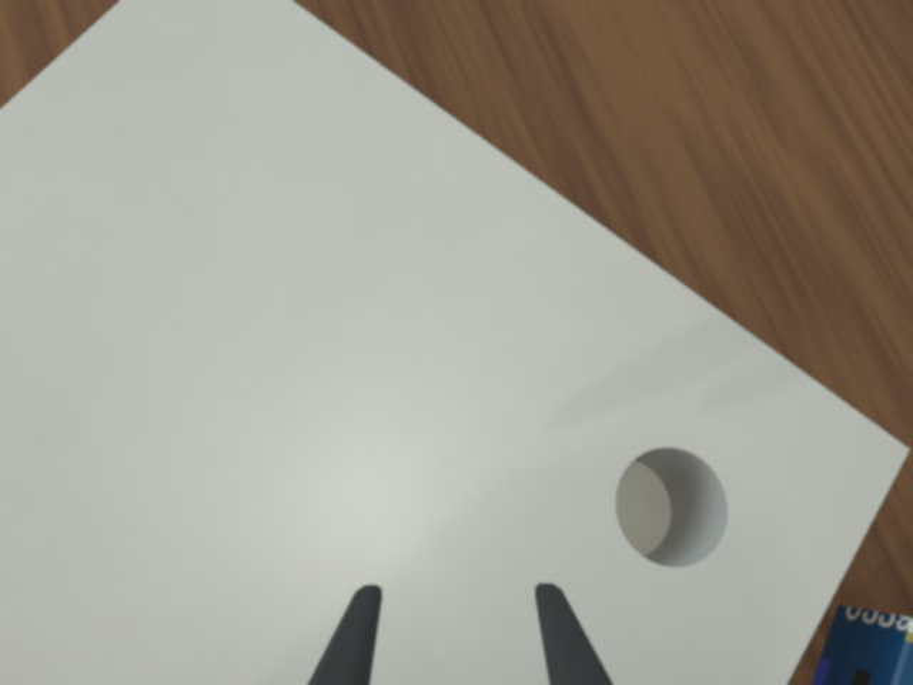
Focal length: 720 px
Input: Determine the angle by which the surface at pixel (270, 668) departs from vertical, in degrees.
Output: 90
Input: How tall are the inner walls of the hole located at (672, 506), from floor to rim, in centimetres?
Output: 3.0
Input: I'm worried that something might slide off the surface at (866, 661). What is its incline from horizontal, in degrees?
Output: 90
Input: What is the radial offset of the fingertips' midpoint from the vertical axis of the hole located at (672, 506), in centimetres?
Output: 5.1
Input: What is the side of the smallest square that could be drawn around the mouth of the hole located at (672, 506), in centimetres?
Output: 2.5
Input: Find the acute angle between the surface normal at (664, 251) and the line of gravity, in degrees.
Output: 0
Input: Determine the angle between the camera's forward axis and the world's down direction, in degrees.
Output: 15
